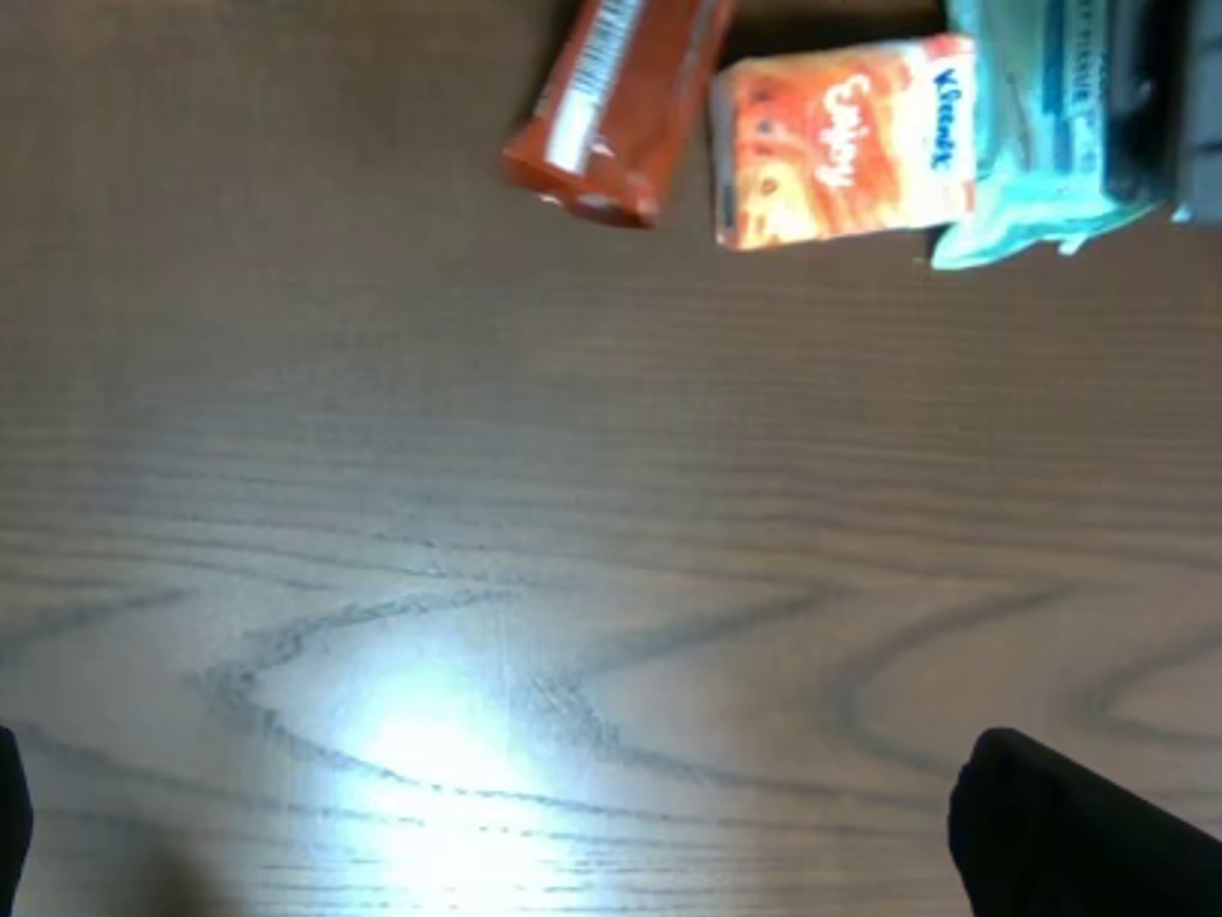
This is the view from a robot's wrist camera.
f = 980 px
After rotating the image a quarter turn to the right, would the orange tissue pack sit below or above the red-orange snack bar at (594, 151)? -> below
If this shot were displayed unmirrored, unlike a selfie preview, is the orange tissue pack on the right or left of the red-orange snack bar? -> right
